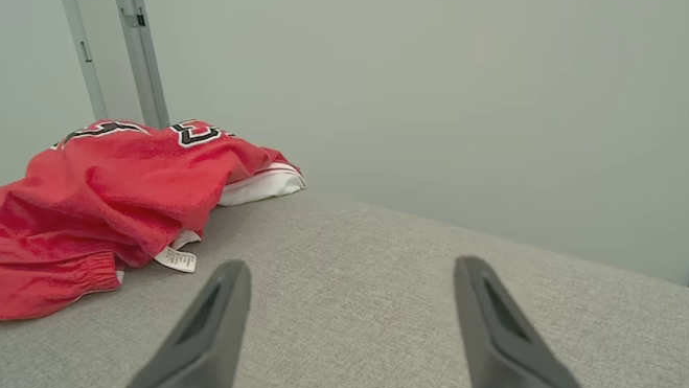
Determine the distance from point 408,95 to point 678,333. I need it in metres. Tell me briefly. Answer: Around 0.471 meters, point to point.
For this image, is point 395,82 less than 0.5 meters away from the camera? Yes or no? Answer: No.
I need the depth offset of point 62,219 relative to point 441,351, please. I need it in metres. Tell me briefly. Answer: Point 62,219 sits 0.066 meters further back.
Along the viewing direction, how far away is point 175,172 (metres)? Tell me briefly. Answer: Around 0.388 meters.
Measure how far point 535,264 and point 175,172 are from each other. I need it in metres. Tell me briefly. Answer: Estimated: 0.272 meters.
